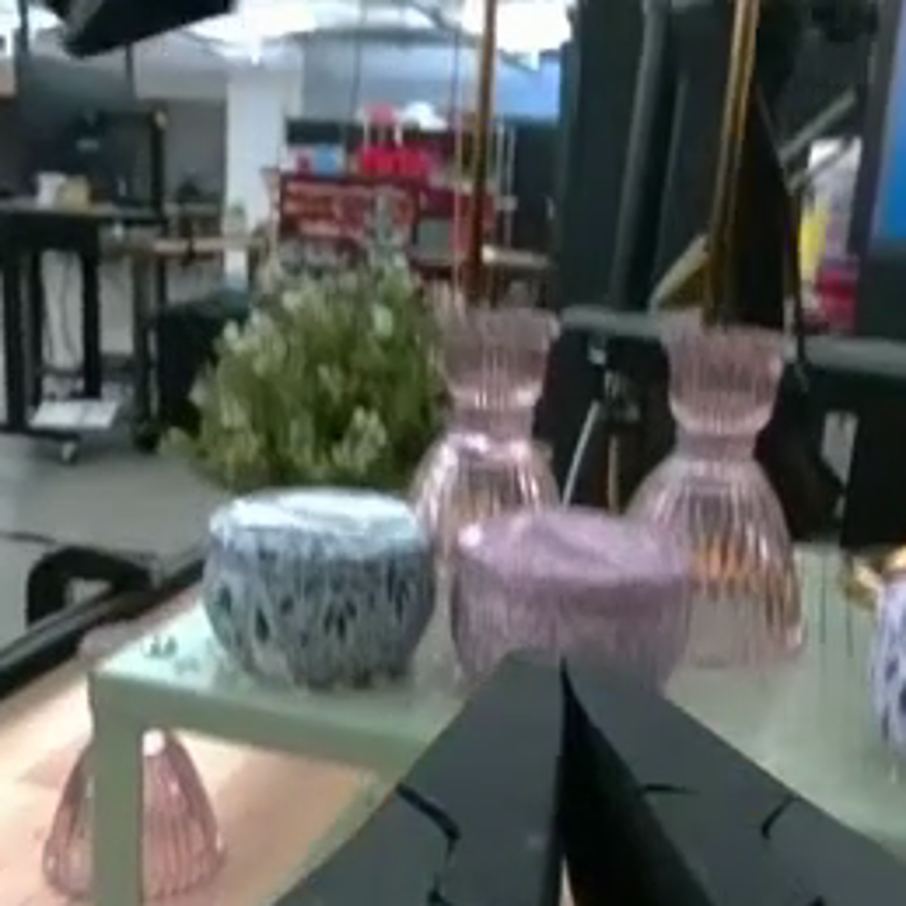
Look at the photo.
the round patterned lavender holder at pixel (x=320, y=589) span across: 67 mm
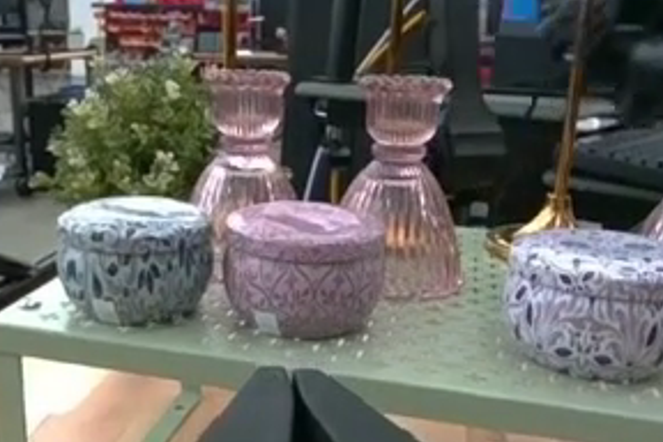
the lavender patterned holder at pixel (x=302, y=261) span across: 67 mm
